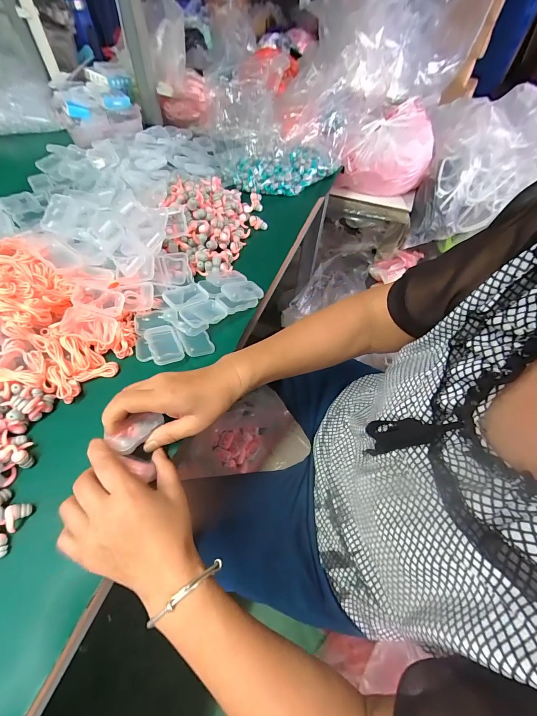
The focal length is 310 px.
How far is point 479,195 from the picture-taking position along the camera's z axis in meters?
0.762

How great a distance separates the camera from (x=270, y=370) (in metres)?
0.331

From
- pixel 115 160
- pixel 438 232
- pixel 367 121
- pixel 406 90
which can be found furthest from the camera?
pixel 406 90

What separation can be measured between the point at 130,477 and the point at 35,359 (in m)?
0.195

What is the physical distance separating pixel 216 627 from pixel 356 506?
167 millimetres

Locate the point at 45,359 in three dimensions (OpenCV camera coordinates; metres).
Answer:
(-0.263, 0.004, 0.351)

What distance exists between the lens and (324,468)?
1.241 ft

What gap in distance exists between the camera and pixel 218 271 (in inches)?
18.06

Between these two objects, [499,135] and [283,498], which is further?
[499,135]

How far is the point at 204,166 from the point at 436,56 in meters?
0.717

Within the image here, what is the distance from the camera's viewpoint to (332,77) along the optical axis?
26.54 inches

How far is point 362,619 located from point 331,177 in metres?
0.725

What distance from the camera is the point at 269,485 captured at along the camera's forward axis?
1.520 feet

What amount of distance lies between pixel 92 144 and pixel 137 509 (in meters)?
0.756

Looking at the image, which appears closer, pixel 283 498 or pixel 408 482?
pixel 408 482

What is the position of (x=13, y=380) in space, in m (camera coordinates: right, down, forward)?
(-0.272, 0.026, 0.315)

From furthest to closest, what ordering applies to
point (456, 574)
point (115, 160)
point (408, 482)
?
point (115, 160), point (408, 482), point (456, 574)

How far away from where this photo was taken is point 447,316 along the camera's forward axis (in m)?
0.278

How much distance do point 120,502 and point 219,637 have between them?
123 mm

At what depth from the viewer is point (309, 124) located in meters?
0.652

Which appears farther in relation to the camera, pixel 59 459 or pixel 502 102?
pixel 502 102

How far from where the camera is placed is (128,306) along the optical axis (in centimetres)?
40.5

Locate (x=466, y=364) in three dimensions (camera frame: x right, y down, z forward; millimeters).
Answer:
(139, 7, 224)
